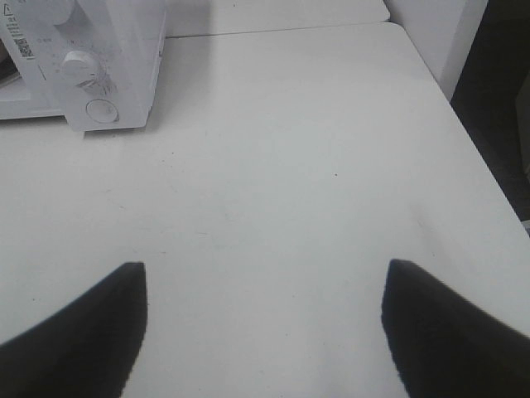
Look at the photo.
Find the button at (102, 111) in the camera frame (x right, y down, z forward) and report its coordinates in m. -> (-0.196, -0.087, 0.502)
